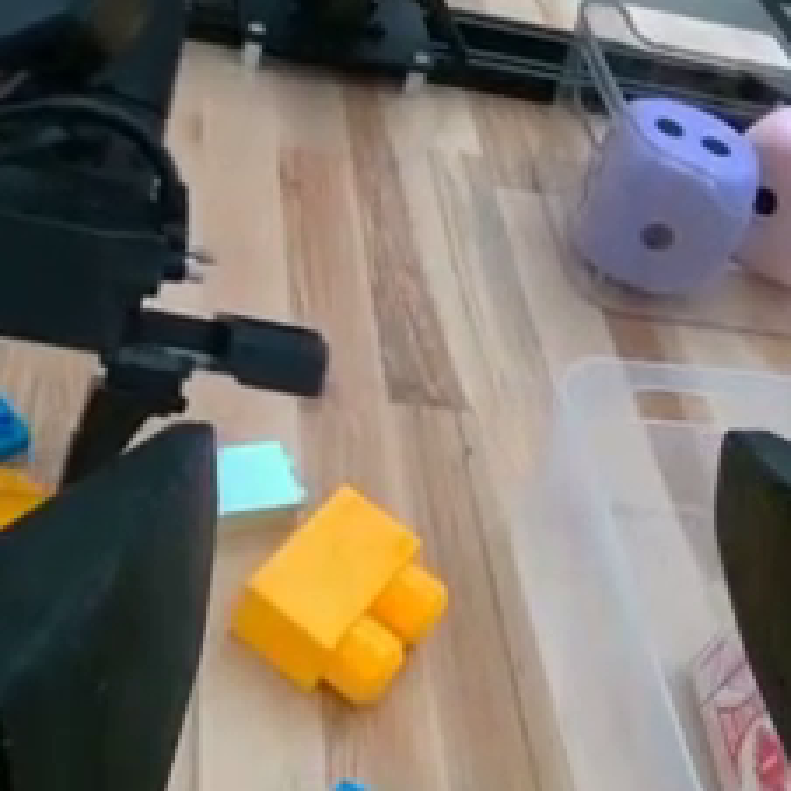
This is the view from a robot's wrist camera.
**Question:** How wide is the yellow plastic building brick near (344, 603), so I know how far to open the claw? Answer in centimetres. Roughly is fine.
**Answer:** 6 centimetres

